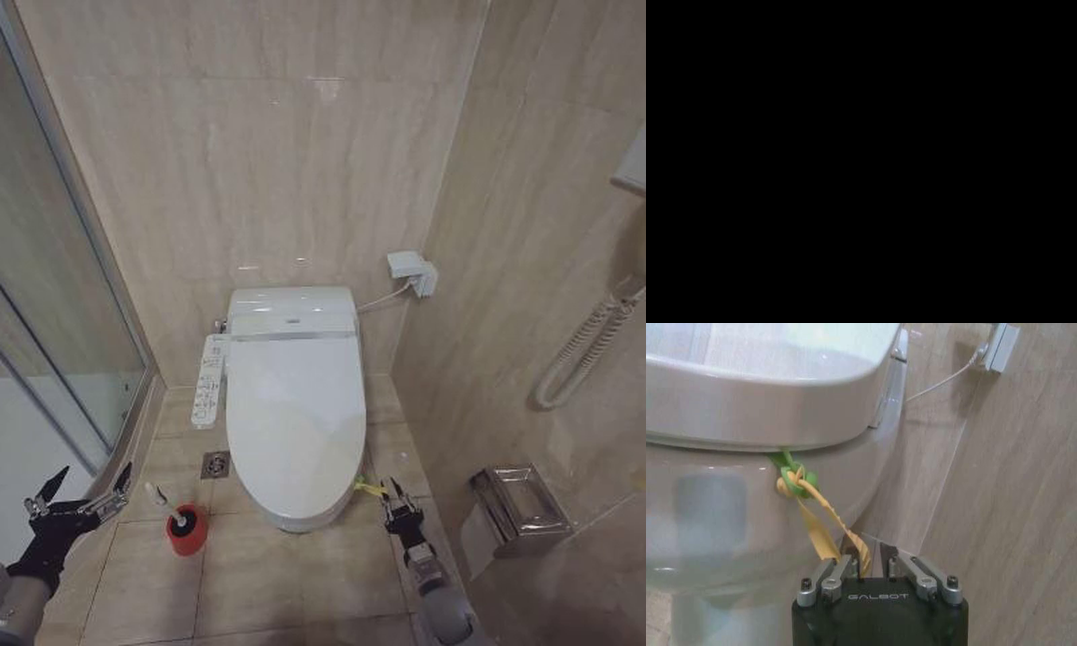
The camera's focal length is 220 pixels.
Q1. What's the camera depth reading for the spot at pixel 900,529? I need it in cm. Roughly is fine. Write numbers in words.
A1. Seventy-three centimetres

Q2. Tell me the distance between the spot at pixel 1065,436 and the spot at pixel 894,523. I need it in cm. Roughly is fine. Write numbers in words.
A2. Forty-nine centimetres

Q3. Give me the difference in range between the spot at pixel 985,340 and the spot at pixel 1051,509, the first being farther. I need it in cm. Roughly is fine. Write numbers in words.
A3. Thirty-three centimetres

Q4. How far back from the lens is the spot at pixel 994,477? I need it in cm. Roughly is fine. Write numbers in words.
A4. Forty-three centimetres

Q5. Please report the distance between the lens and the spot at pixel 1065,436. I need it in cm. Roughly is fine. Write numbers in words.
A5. Twenty-nine centimetres

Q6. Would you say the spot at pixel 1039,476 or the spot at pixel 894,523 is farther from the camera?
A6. The spot at pixel 894,523

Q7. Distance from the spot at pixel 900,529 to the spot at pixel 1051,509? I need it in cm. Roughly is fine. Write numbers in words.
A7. Forty-seven centimetres

